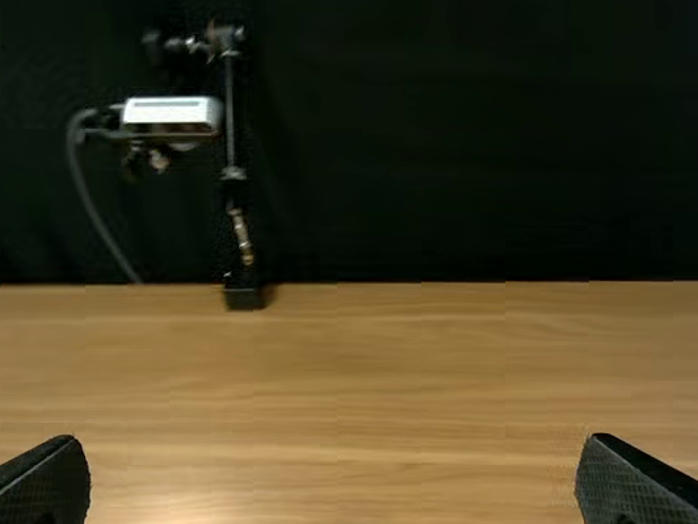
(1) Let me know the depth of pixel (x=419, y=234).
a: 111.8 centimeters
b: 173.7 centimeters
c: 72.0 centimeters
d: 269.9 centimeters
Solution: c
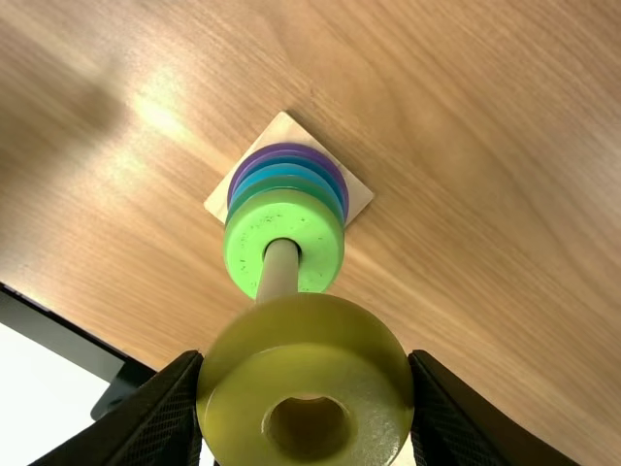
(2) Let me know the depth of pixel (x=347, y=334).
a: 2.7 centimeters
b: 8.2 centimeters
c: 4.7 centimeters
Solution: b
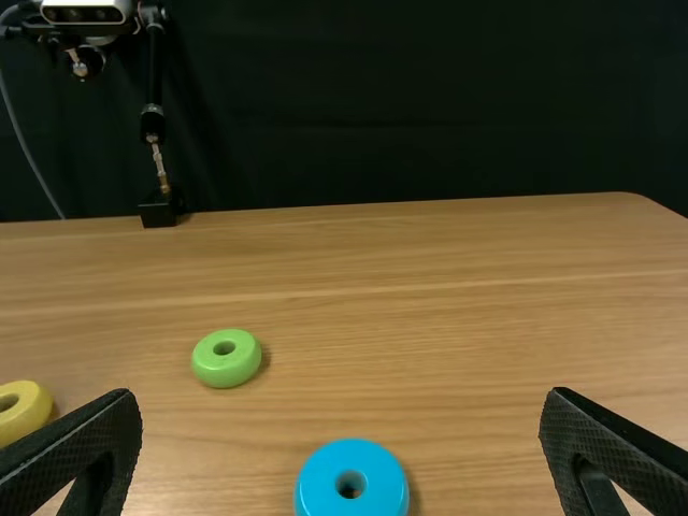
(3) Let me know the depth of pixel (x=491, y=443).
a: 18.6 centimeters
b: 13.1 centimeters
c: 26.4 centimeters
Solution: c
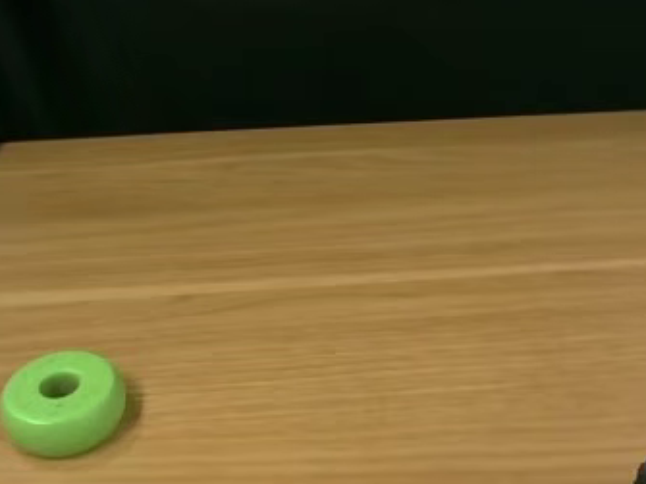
(4) Let me know the depth of pixel (x=51, y=178).
a: 142.8 centimeters
b: 88.0 centimeters
c: 54.3 centimeters
Solution: c
